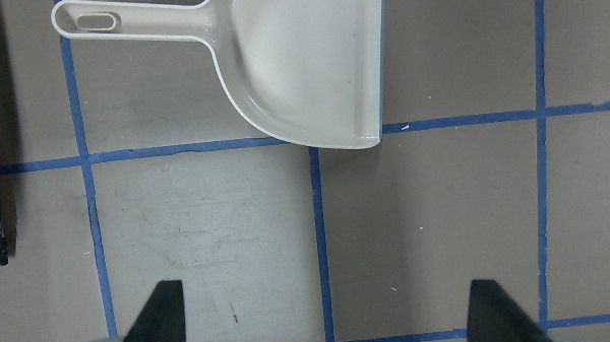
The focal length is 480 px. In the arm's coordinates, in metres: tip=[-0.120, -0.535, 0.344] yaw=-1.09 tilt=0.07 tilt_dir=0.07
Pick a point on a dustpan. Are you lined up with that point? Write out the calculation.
Dustpan: pixel (306, 40)
Going straight down, the gripper lands at: (302, 160)
Error right in the image ≈ 0.006 m
Error up in the image ≈ 0.123 m
Image right, in the arm's axes = (cos(yaw), sin(yaw)) = (cos(-1.09), sin(-1.09)) = (0.462, -0.887)
Image up, in the arm's axes = (-sin(yaw), cos(yaw)) = (0.887, 0.462)
Move = error right × image right + error up × image up = 0.006 × (0.462, -0.887) + 0.123 × (0.887, 0.462) = (0.112, 0.052) m
Target = tip + move = (-0.120, -0.535) + (0.112, 0.052) = (-0.008, -0.483) m
Distance to move = √(0.112² + 0.052²) = 0.123 m
Lined up (within 0.02 m)? 0.123 ≥ 0.02, so no
